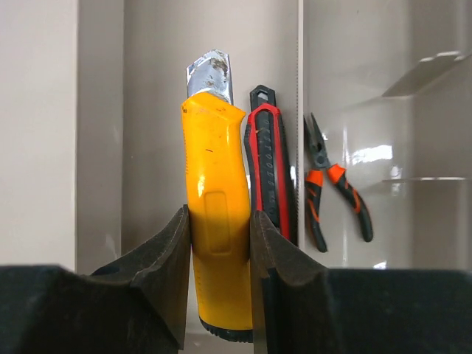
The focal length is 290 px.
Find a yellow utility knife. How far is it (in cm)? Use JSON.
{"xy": [215, 175], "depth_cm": 12.2}
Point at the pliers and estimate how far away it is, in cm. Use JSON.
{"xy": [313, 138], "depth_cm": 34.0}
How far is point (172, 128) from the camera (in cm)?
24.7
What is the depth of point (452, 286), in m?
0.032
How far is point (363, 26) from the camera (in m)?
0.343
